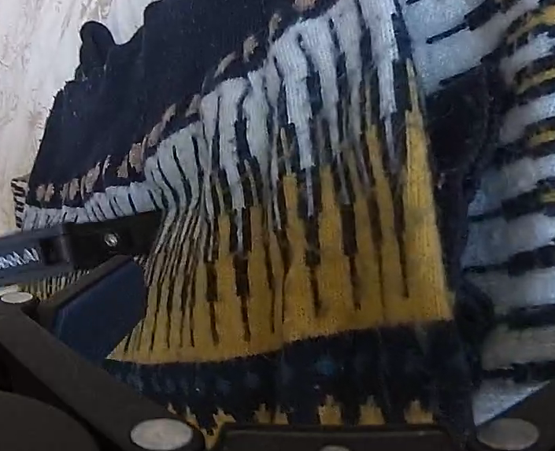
* **depth reading for the point at (146, 228):** 9.3 in.
* **3D dist the point at (146, 228) to the point at (538, 322):** 6.6 in.
* **3D distance between the point at (425, 120) and the point at (480, 67):** 0.7 in.
* **viewer distance to the point at (480, 67):** 4.6 in.
